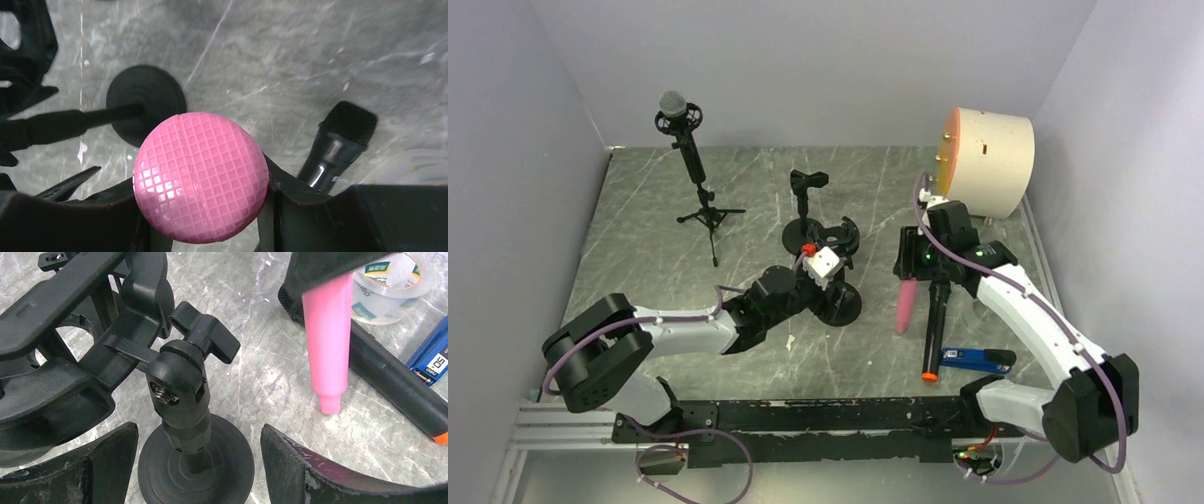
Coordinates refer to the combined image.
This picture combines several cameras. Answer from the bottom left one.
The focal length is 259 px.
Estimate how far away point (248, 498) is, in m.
0.241
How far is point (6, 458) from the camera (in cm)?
23.8
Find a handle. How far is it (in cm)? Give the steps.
Pixel: (330, 335)
Opposite edges: (307, 342), (349, 344)
Size in pixels = √((349 − 307)² + (344 − 342)²) = 42 px
Physical size ≈ 3.3 cm
Distance from the camera = focal length × physical size / size in pixels = 259 × 3.3 / 42 = 20.3 cm
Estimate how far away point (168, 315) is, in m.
0.103
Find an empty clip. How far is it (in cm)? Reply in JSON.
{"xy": [148, 294], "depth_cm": 9.2}
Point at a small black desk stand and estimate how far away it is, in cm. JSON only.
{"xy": [186, 402], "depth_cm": 8.9}
